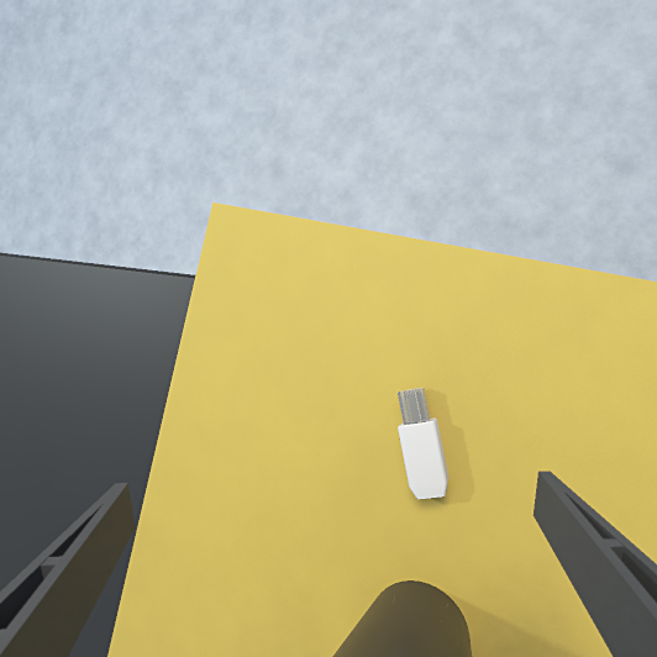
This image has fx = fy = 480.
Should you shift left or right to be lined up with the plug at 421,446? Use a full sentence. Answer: The lateral correction needed for the plug at 421,446 is to the right.
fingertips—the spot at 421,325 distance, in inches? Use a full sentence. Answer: The gap between the jaw tips and the spot at 421,325 is about 5.0 inches.
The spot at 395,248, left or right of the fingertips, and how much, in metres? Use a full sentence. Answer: The sideways correction needed to align the end effector with the spot at 395,248 is 0.031 metres right.
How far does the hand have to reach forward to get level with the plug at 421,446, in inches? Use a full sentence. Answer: The plug at 421,446 lies ahead of the gripper tips, along the gripper axis, by 3.6 inches.
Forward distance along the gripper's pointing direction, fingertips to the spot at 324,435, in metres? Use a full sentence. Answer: The remaining forward travel before the fingers are even with the spot at 324,435 is 0.116 metres.
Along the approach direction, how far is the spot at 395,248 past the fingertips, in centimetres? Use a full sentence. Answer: In the gripper's forward direction, the gap from the tips to the spot at 395,248 measures 13.6 centimetres.
